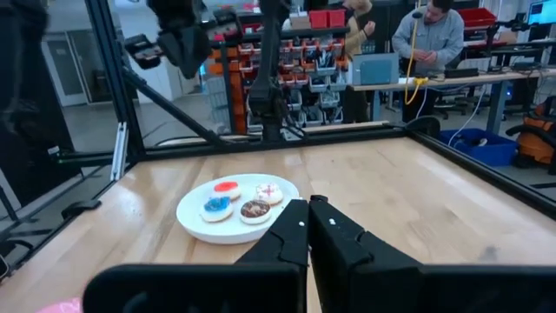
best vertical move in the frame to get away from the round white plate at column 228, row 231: up
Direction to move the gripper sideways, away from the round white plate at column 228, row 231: right.
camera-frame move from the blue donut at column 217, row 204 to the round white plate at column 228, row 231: 2.3 cm to the right, 3.3 cm down and 3.3 cm back
